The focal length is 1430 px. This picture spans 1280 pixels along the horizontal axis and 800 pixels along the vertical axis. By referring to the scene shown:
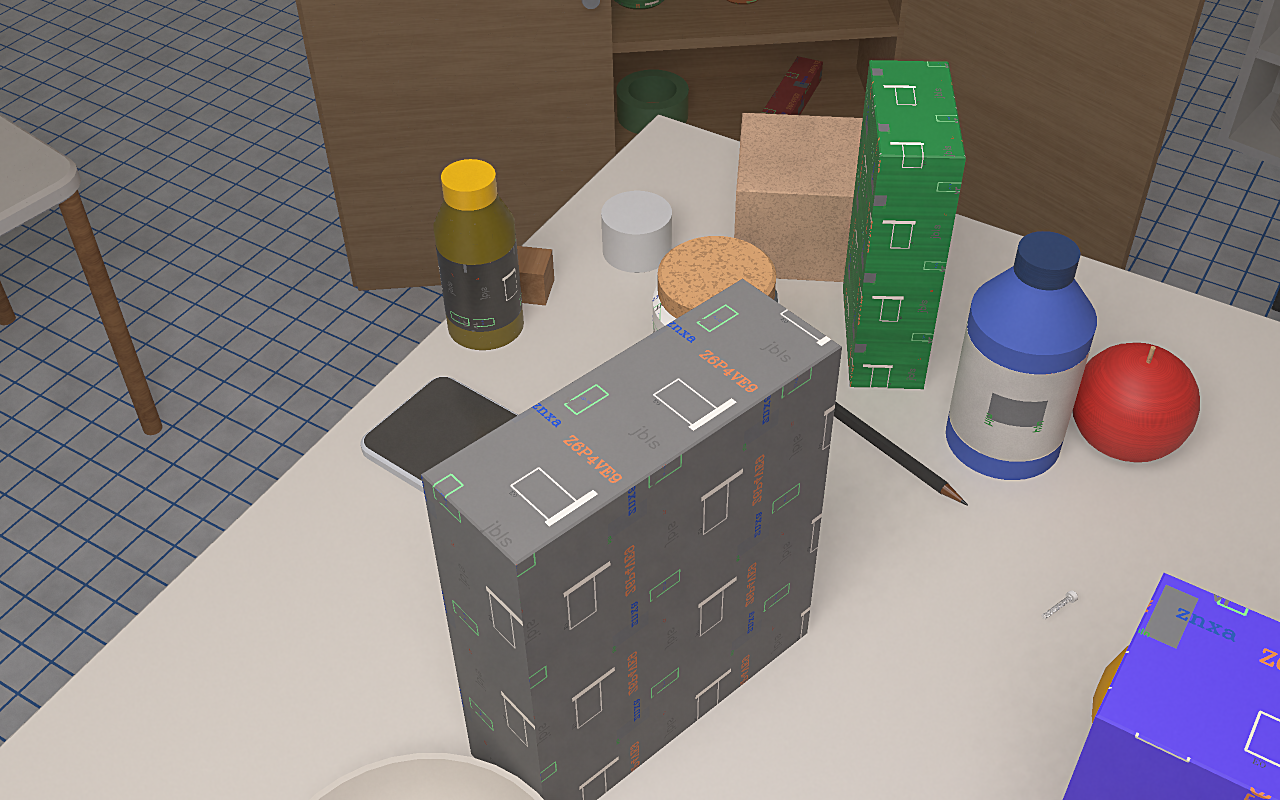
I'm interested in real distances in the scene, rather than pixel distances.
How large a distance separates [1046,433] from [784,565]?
0.633 ft

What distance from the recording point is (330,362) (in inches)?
86.41

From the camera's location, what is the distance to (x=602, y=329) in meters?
0.863

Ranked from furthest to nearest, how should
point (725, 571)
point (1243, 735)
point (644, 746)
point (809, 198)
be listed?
point (809, 198)
point (644, 746)
point (725, 571)
point (1243, 735)

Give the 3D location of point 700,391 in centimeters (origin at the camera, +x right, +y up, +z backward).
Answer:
(2.3, 0.3, -54.9)

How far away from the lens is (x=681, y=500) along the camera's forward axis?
545 millimetres

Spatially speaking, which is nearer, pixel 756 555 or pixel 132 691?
pixel 756 555

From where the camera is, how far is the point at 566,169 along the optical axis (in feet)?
7.142

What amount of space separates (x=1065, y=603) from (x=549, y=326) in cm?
34.1

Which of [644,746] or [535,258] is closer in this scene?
[644,746]

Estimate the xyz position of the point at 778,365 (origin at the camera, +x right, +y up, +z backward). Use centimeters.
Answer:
(5.4, 1.3, -55.8)

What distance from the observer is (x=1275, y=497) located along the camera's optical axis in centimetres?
76.3

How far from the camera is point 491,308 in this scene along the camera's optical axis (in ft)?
2.720

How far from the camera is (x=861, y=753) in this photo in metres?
0.657

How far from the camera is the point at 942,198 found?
72.6cm

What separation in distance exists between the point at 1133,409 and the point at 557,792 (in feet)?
1.178

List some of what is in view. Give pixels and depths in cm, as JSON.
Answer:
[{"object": "cap", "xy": [636, 231], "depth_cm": 87.9}, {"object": "bottle", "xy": [477, 258], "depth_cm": 80.1}]

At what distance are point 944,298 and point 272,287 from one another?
5.401ft
